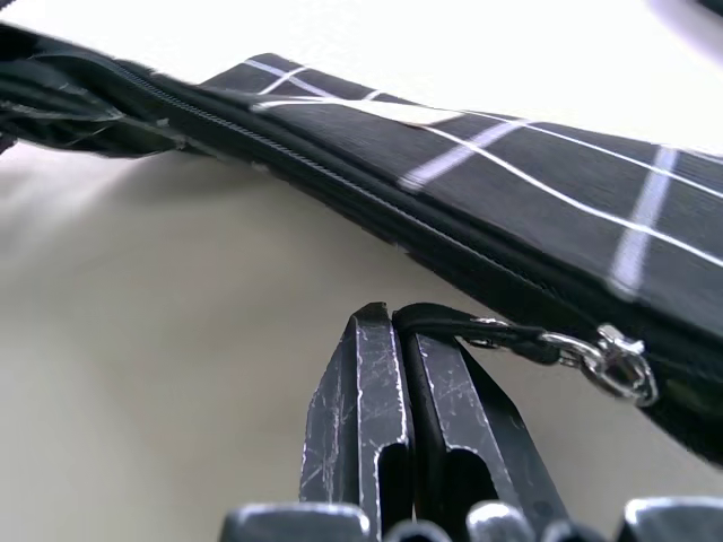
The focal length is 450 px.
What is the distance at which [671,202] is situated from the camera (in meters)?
0.097

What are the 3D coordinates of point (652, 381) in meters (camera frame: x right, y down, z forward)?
(0.045, 0.017, 0.067)

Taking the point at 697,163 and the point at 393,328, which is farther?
the point at 697,163

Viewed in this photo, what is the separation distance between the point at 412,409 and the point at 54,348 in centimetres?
12.4

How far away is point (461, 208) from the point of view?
0.083 meters

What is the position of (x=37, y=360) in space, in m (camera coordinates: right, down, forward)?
(-0.097, 0.028, 0.134)

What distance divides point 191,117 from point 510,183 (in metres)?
0.080

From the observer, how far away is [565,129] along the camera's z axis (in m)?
0.120

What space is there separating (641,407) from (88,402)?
0.134 meters

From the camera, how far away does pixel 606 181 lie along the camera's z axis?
100 millimetres

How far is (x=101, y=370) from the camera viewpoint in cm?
13.0

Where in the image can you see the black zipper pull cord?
(452,323)

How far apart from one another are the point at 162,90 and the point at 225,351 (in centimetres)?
7.3

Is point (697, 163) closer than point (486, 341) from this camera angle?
No

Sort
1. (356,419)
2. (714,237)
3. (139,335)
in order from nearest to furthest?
(356,419) → (714,237) → (139,335)

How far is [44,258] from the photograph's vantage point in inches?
6.24

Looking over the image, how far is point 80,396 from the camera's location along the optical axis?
0.126m

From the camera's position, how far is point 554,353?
7.3 cm
